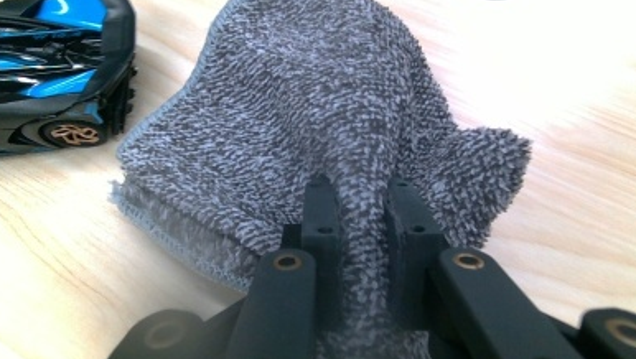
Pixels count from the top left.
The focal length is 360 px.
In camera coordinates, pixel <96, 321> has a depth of 0.13 metres.
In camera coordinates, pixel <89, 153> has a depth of 0.16 metres.
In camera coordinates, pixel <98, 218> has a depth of 0.15 metres.
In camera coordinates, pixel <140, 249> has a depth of 0.14 metres.
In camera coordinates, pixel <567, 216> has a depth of 0.16 metres.
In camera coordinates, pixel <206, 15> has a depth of 0.19 metres.
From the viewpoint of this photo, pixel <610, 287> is 0.15 metres away.
